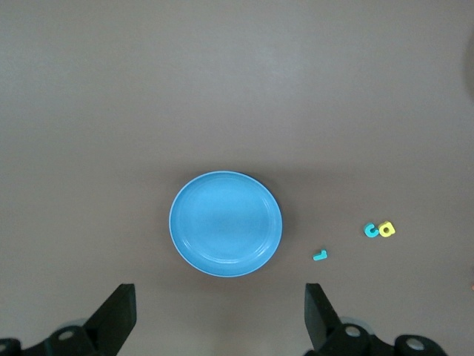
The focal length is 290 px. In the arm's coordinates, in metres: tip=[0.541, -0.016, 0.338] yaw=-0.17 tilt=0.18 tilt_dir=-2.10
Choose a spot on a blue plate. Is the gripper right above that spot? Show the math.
Blue plate: at (224, 215)
Where the gripper would land: (245, 165)
Offset right in the picture ≈ -0.039 m
Offset up in the picture ≈ -0.089 m
Picture right, in the arm's axes = (cos(yaw), sin(yaw)) = (cos(-0.17), sin(-0.17)) = (0.986, -0.169)
Picture up, in the arm's axes = (-sin(yaw), cos(yaw)) = (0.169, 0.986)
Move = offset right × picture right + offset up × picture up = -0.039 × (0.986, -0.169) + (-0.089) × (0.169, 0.986) = (-0.053, -0.081) m
New position = tip + move = (0.541, -0.016) + (-0.053, -0.081) = (0.488, -0.097) m
Length of the move = √((-0.053)² + (-0.081)²) = 0.097 m
Lined up (within 0.02 m)? 0.097 ≥ 0.02, so no
